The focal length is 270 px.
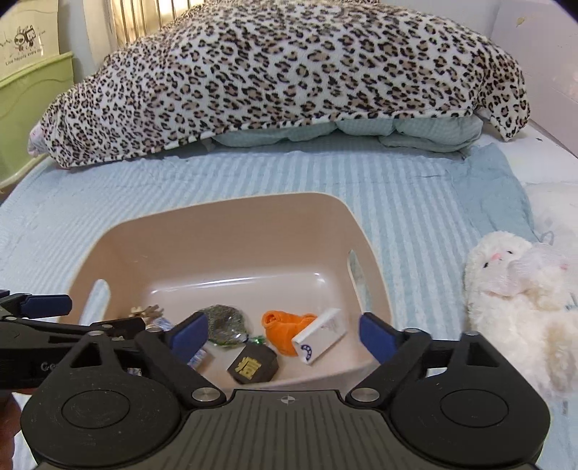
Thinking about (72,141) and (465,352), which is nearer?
(465,352)

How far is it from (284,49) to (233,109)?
0.169 metres

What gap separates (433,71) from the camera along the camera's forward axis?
15.43 inches

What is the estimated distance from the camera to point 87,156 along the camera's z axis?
0.603 meters

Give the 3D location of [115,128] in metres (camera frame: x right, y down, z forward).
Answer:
(-0.455, -0.328, 0.548)

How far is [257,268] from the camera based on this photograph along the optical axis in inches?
13.46

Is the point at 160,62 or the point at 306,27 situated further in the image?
the point at 160,62

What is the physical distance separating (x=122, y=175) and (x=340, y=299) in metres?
0.597

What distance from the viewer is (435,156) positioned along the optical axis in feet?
1.811

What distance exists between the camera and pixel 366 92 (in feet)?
1.505

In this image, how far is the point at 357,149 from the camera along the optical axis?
579 millimetres

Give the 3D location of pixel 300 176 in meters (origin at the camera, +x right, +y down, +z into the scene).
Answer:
(0.023, -0.147, 0.505)

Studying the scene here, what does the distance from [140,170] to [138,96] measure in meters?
0.188

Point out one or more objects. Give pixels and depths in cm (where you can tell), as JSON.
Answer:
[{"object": "cabinet", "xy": [25, 46]}, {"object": "white plush toy", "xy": [516, 289], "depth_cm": 20.2}, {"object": "leopard-print blanket", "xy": [289, 72], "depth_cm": 44.4}, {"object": "dark box", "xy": [253, 367], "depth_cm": 23.5}, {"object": "white carton", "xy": [319, 331], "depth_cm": 25.6}]

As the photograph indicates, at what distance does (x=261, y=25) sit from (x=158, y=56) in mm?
257

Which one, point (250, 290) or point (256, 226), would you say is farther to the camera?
point (250, 290)

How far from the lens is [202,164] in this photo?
54.7 centimetres

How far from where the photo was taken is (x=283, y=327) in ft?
0.883
